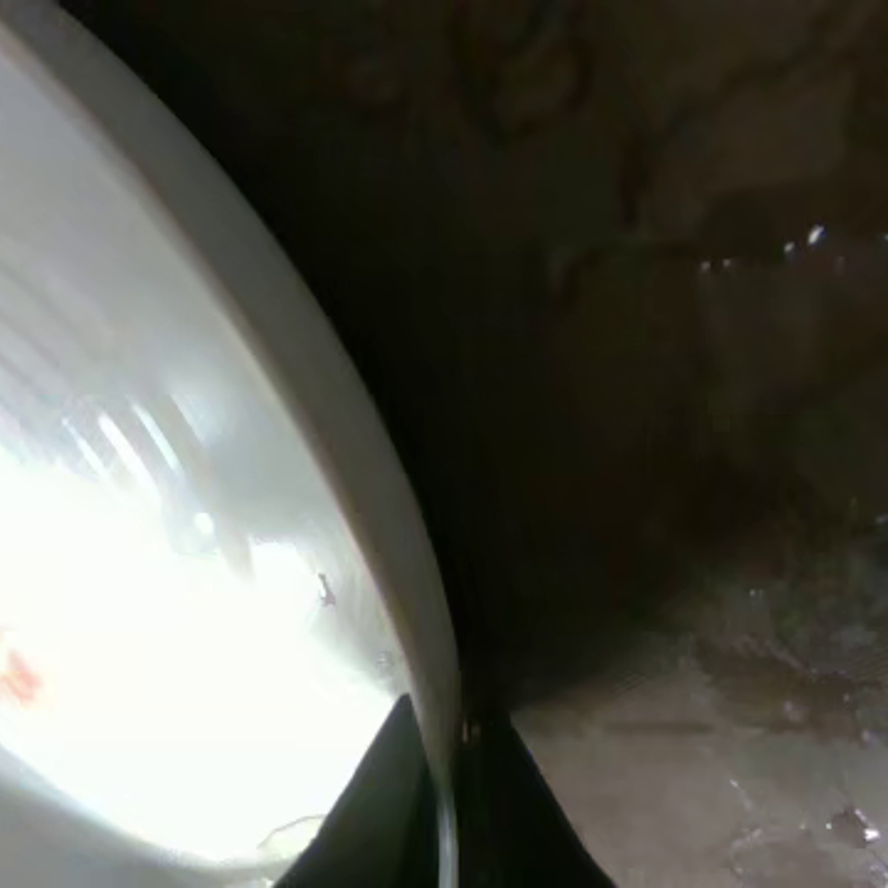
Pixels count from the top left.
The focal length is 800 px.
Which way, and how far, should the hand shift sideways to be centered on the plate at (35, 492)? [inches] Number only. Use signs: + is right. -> -2.8
